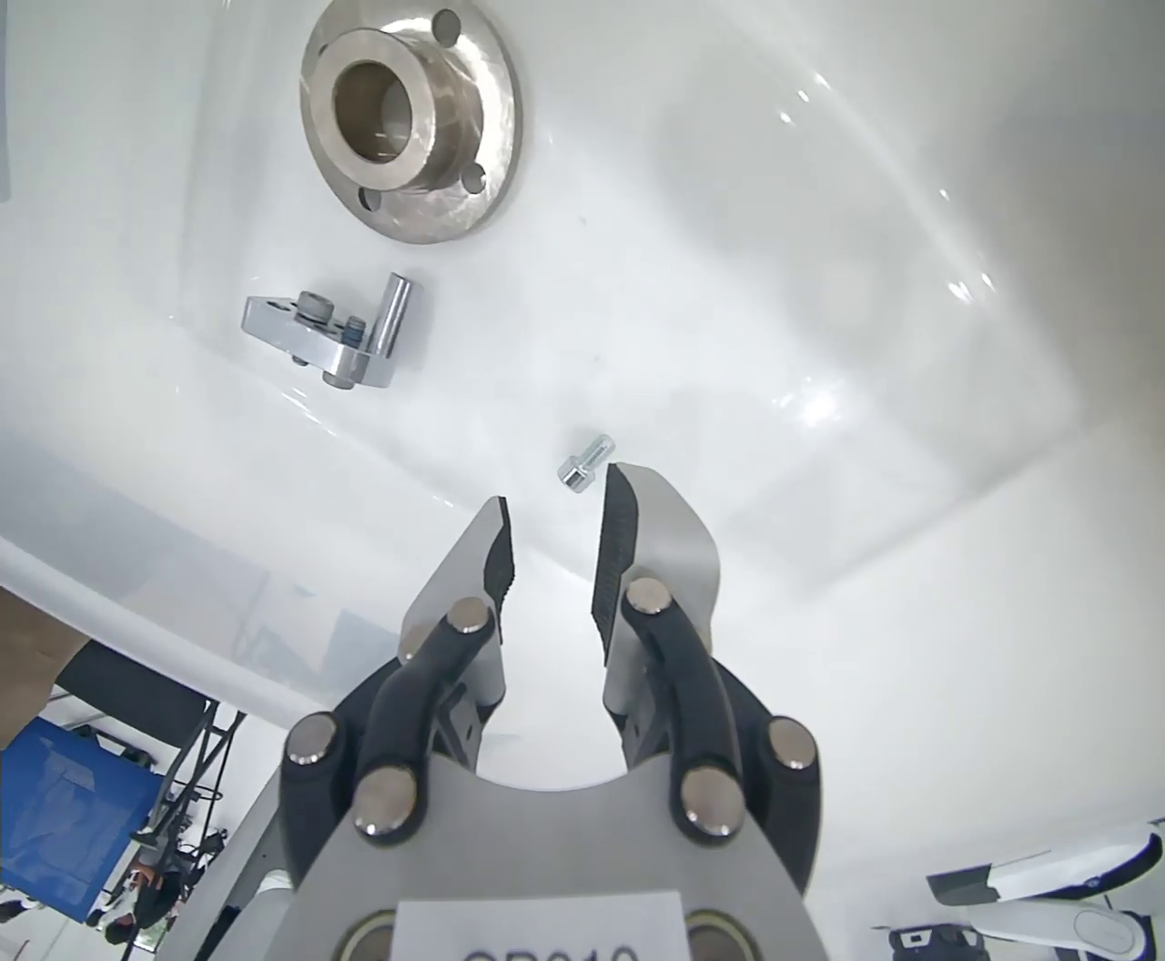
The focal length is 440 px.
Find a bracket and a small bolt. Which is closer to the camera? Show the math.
Bracket: pixel (332, 337), depth ≈ 13.3 cm
Small bolt: pixel (585, 460), depth ≈ 16.3 cm
Comparison: 13.3 < 16.3
Closer to the camera: bracket
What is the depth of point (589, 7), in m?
0.093
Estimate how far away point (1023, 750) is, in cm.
24.7
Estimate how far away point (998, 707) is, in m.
0.225
